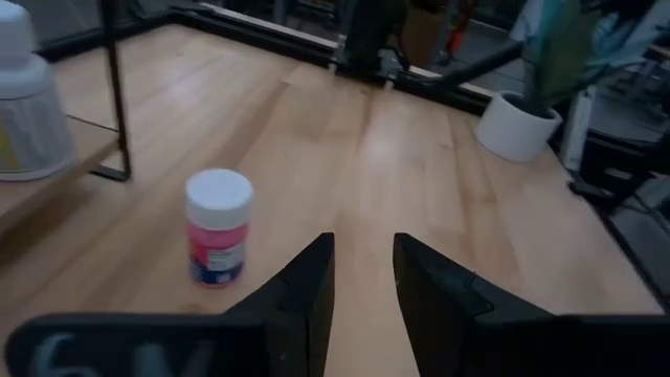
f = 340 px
Operator: Which way should the camera pan to push the white cap near (220, 190) out of the frame as quickly as possible: left or right?
Robot: right
Operator: With the picture turned half a revolution, where would the gripper lie relative to the white bottle near (36, 139), right or left?
Robot: left
Operator: After releasing the white bottle near (36, 139), which way in the camera image should the wrist move to get to the white cap near (220, 190), left or right?
Robot: right
